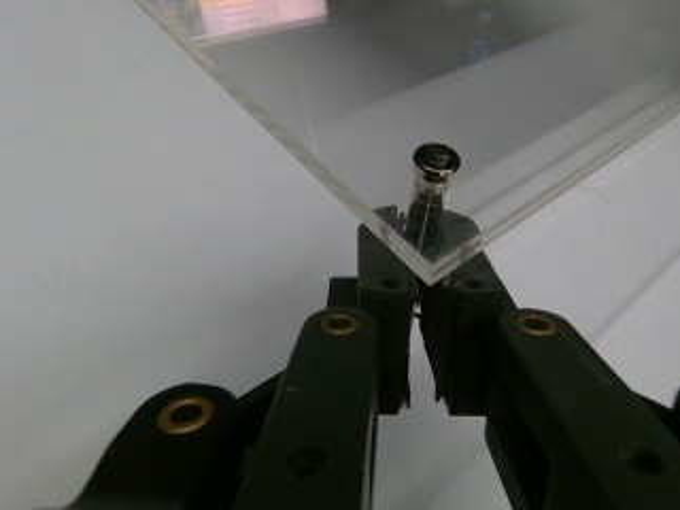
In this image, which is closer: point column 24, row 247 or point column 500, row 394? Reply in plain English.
Looks like point column 500, row 394.
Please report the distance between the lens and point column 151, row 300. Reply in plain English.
Close to 129 millimetres.
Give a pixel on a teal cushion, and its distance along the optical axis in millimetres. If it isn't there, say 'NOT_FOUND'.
NOT_FOUND
